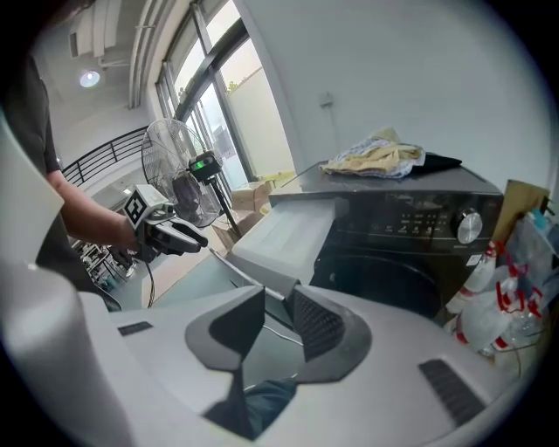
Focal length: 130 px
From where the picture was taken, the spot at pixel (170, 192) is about 307.9 centimetres away.
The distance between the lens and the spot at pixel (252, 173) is 189.1 centimetres.
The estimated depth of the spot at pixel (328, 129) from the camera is 77.4 centimetres.
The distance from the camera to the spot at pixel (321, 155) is 91.0 centimetres.
